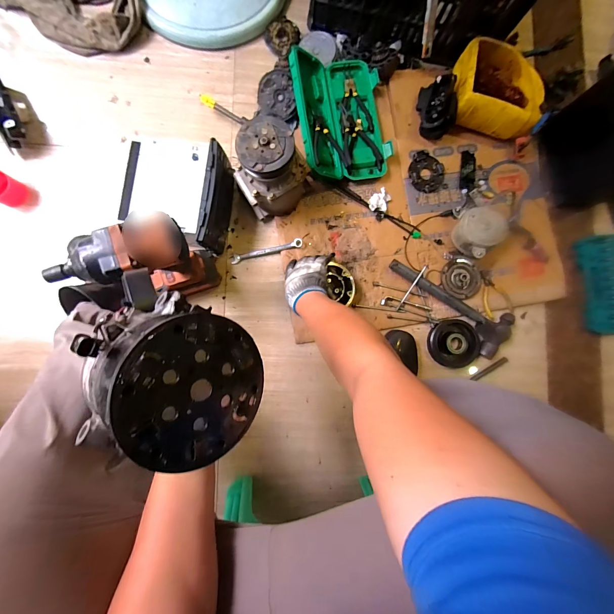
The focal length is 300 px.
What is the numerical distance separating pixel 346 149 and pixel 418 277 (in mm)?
342

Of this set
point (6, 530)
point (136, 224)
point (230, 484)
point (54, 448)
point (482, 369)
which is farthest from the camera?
point (482, 369)

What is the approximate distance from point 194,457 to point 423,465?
6.58 inches

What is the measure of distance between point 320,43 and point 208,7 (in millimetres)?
276

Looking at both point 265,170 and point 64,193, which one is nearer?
point 265,170

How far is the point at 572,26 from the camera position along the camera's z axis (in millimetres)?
823

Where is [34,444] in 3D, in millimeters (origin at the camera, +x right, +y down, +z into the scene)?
(-289, 146, 313)

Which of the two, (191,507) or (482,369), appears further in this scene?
(482,369)

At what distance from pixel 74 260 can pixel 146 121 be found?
0.492m

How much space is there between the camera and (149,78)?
715 mm

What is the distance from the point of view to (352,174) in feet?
2.375

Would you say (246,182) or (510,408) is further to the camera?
(246,182)

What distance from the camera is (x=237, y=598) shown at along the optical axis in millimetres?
311

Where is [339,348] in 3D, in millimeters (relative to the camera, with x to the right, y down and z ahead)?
(42, 54, 384)

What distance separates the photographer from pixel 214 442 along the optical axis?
22.7cm

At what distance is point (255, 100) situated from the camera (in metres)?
0.728

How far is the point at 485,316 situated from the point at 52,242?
1.062m

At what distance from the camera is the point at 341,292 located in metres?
0.672

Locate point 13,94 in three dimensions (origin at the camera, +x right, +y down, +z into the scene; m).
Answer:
(-0.684, -0.496, 0.688)

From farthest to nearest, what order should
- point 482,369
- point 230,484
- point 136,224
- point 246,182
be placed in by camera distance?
point 482,369, point 230,484, point 246,182, point 136,224

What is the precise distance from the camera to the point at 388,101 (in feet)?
2.398

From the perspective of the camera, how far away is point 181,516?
0.995 ft

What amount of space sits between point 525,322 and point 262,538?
768mm
